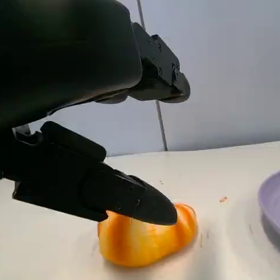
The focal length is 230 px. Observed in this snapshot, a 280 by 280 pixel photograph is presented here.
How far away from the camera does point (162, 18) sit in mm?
482

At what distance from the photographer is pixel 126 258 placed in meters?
0.21

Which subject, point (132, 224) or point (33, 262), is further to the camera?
point (33, 262)

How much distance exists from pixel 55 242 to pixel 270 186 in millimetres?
277

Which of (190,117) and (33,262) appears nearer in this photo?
(33,262)

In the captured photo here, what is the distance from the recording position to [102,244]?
0.726 feet

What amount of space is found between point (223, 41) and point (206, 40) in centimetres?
3.4

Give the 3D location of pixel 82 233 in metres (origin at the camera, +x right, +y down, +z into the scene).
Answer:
(-0.074, 0.119, 0.293)

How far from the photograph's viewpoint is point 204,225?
10.16 inches

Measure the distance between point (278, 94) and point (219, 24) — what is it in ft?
0.64

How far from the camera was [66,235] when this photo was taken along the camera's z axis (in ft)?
0.96

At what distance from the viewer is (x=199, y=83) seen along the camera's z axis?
0.51 metres

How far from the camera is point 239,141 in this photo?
534 mm

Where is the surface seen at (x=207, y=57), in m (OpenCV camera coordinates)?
(0.144, -0.177, 0.487)

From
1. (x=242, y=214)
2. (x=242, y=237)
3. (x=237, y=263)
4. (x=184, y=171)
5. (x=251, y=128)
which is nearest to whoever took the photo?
(x=237, y=263)

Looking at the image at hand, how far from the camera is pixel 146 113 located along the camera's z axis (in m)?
0.56

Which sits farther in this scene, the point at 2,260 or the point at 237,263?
the point at 2,260

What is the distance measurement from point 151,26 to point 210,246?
44.5cm

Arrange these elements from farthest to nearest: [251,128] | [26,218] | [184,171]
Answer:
[251,128] → [184,171] → [26,218]

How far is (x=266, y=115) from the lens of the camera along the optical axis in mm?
502

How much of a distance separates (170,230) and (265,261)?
0.280 feet

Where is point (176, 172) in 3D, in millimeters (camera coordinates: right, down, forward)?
(69, 62, 433)

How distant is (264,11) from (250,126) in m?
0.23
